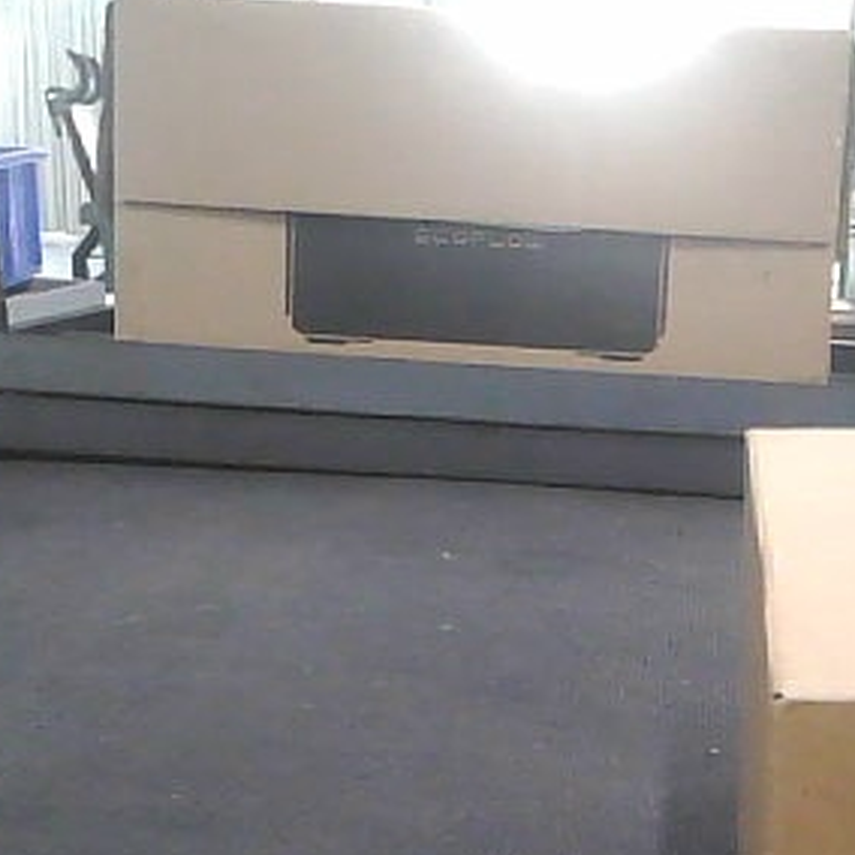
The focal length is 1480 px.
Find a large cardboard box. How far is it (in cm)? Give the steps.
Pixel: (338, 179)
Opposite edges: (116, 166), (834, 207)
Size in the image = √((834 − 116)² + (207 − 166)²) = 719 px
Real size ≈ 45.7 cm
Distance from the camera = focal length × real size ÷ size in the image = 1480 × 45.7 ÷ 719 = 94.1 cm
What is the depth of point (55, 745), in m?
0.557
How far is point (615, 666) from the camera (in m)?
0.652
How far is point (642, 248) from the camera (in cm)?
94.9
